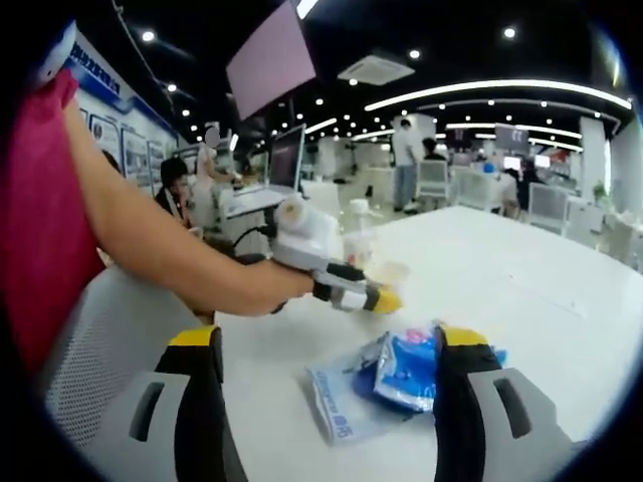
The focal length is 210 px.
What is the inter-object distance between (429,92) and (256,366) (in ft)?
16.125

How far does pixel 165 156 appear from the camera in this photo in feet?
10.268

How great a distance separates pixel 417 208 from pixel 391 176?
1219 mm

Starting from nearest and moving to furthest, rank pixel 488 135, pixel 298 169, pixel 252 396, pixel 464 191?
1. pixel 252 396
2. pixel 298 169
3. pixel 464 191
4. pixel 488 135

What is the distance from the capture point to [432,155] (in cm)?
260.9

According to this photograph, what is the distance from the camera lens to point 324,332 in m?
0.309

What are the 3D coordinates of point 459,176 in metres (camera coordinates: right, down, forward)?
(1.682, -0.767, 2.227)

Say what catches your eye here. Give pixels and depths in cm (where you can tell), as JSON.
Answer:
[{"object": "table", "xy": [522, 291]}, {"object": "bottle", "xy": [359, 237], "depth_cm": 36.2}, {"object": "cup", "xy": [391, 270], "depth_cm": 32.2}]

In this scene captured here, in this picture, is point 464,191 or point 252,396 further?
point 464,191

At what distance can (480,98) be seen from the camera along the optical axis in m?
3.076

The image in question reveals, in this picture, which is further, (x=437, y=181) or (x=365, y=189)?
(x=365, y=189)

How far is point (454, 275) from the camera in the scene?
1.349ft

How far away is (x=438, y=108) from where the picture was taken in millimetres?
4267

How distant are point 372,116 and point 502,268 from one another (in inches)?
212.85

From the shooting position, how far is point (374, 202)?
457.8cm

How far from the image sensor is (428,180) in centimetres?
260.3

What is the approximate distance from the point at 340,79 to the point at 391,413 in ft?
14.128

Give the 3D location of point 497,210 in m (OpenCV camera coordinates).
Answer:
(1.905, -0.297, 1.786)
